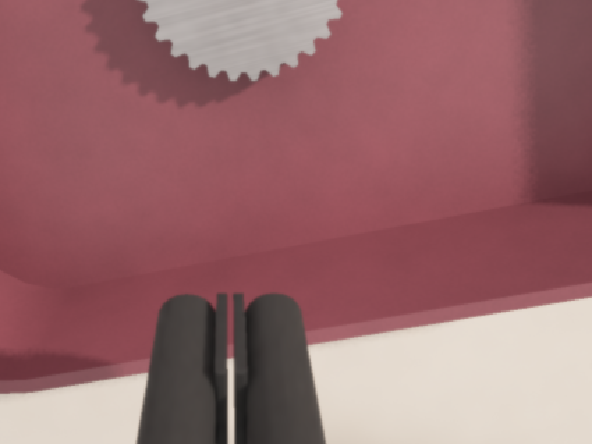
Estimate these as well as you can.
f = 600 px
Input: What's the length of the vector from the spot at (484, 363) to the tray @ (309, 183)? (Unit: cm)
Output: ~9.6 cm.
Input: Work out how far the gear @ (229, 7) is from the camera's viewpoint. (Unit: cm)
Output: ~14.5 cm.
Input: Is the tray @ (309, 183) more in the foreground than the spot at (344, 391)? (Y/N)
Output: Y.
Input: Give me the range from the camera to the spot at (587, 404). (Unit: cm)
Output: ~22.8 cm.
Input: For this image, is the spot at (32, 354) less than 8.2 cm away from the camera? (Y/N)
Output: N.
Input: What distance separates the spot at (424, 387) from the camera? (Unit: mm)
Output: ~220 mm.
